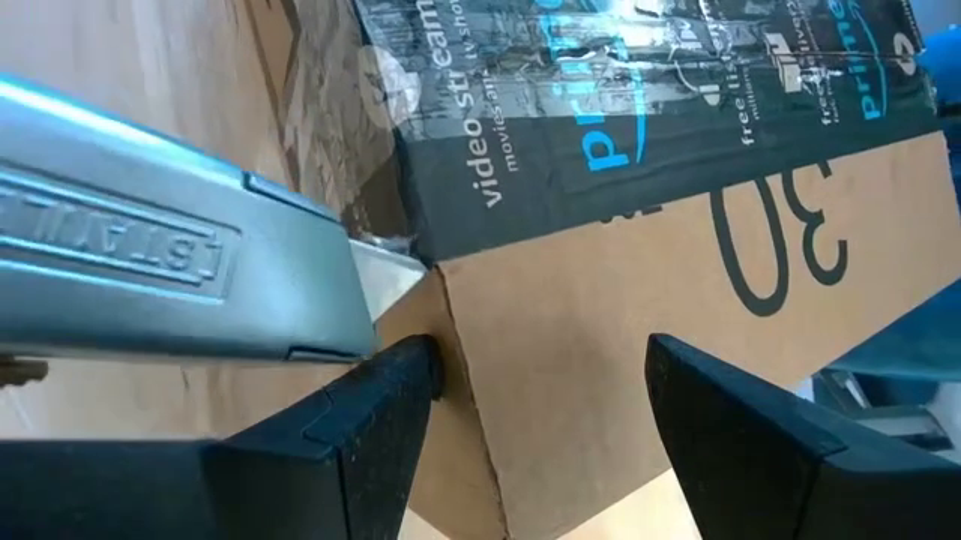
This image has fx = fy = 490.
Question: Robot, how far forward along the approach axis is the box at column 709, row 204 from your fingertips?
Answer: 46 mm.

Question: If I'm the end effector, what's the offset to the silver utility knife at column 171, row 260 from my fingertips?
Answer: 47 mm to the left, 37 mm up, 42 mm back.

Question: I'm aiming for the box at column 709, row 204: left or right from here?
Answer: Right.

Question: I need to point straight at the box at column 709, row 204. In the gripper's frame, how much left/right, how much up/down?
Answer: 56 mm to the right, 26 mm up.

